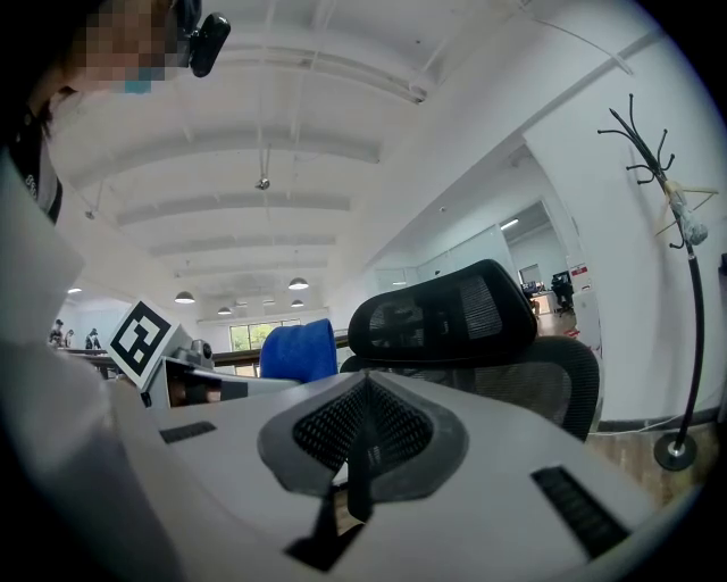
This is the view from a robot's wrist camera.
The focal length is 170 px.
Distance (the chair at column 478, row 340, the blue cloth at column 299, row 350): 26 cm
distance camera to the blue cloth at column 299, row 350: 16 cm
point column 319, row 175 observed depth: 273 cm
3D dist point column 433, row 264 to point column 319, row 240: 321 cm
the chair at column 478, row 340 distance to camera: 25 cm
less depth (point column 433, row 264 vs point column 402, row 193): point column 402, row 193
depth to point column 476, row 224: 303 cm
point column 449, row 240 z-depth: 370 cm
